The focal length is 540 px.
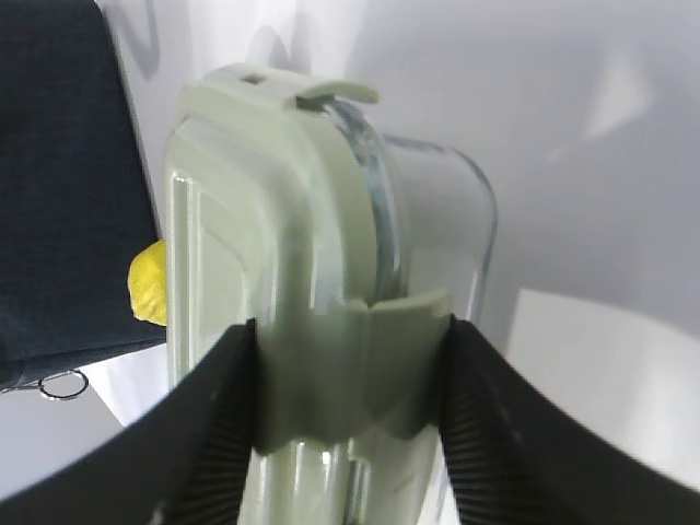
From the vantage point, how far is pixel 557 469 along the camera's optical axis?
0.218 ft

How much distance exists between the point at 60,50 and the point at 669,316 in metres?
0.351

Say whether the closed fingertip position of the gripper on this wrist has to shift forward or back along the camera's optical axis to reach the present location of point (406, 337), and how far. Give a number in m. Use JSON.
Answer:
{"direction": "back", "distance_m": 0.026}

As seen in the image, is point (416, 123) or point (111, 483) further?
point (416, 123)

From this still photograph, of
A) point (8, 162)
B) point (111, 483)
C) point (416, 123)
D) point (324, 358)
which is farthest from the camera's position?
point (8, 162)

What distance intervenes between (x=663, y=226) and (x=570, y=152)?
26mm

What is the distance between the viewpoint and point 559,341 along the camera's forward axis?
0.136m

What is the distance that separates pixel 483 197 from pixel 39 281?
10.48 inches

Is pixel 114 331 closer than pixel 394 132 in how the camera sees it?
No

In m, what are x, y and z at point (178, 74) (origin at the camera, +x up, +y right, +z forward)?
(0.088, -0.091, 0.284)

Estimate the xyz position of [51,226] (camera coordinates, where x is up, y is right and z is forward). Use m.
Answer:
(0.009, -0.172, 0.309)

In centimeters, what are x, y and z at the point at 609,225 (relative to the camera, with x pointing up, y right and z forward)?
(0.4, 5.7, 12.1)

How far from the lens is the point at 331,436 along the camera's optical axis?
0.318 feet

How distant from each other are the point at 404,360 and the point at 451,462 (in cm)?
2.5

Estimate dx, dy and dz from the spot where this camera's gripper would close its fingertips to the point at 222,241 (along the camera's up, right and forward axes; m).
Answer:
(0.026, -0.029, 0.002)

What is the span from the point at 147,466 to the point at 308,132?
2.33 inches

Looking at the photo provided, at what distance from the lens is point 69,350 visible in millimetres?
318

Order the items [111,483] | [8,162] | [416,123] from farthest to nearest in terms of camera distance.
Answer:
[8,162] → [416,123] → [111,483]

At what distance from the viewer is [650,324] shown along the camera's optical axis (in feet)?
0.384

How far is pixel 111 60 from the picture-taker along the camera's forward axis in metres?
0.349

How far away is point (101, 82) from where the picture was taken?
1.120 ft

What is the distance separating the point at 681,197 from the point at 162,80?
272 mm

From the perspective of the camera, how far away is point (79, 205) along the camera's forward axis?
0.320 metres

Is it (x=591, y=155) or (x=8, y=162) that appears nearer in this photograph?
(x=591, y=155)

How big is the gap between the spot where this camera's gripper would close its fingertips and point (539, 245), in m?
0.056

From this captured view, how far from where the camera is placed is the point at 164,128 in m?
0.313

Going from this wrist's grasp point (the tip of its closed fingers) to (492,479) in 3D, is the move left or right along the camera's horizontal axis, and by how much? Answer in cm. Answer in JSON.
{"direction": "right", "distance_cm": 2.2}
